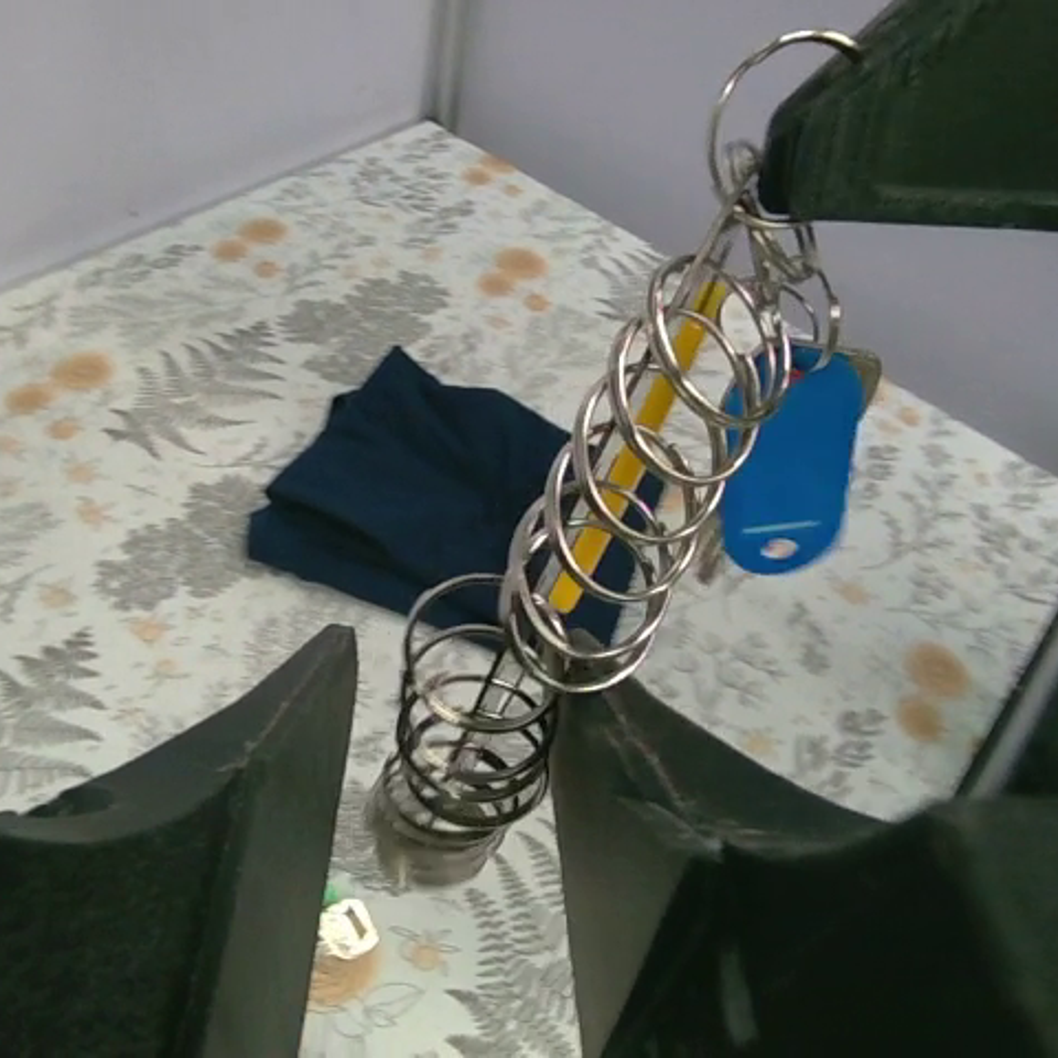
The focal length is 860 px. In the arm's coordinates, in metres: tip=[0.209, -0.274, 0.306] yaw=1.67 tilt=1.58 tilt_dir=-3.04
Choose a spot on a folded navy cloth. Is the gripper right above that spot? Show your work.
Folded navy cloth: pixel (419, 497)
Spot straight below the gripper: (360, 1018)
Gap right in the image: about 0.012 m
Gap up in the image: about 0.272 m
Image right, in the arm's axes = (cos(yaw), sin(yaw)) = (cos(1.67), sin(1.67)) = (-0.099, 0.995)
Image up, in the arm's axes = (-sin(yaw), cos(yaw)) = (-0.995, -0.099)
Move = gap right * image right + gap up * image up = 0.012 * (-0.099, 0.995) + 0.272 * (-0.995, -0.099) = (-0.272, -0.015) m
New position = tip + move = (0.209, -0.274) + (-0.272, -0.015) = (-0.063, -0.289) m
Length of the move = sqrt((-0.272)^2 + (-0.015)^2) = 0.272 m
Lined up (within 0.02 m)? 0.272 >= 0.02, so no
